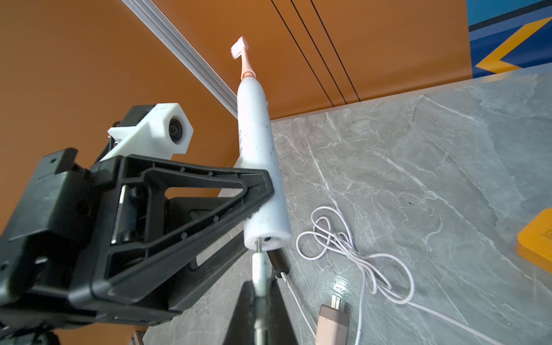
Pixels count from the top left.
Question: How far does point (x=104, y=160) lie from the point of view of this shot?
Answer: 106 millimeters

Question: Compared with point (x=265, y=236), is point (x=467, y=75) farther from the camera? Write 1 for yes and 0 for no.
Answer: 1

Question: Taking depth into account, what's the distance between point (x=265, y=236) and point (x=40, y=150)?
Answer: 630 millimeters

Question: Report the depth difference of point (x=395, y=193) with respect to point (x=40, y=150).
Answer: -79 millimeters

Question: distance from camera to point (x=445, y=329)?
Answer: 252 millimeters

